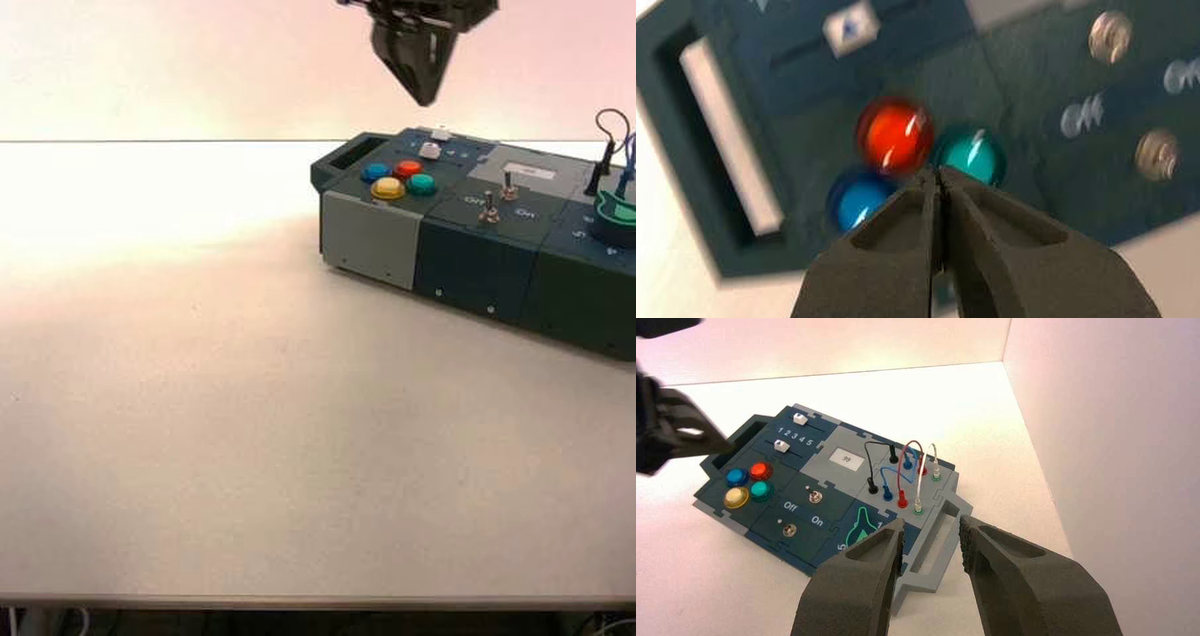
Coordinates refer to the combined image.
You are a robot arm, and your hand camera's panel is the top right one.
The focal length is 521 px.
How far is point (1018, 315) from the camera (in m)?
0.073
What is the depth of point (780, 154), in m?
0.220
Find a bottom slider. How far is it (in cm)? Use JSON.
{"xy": [851, 27], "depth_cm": 21.3}
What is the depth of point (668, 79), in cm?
22.1
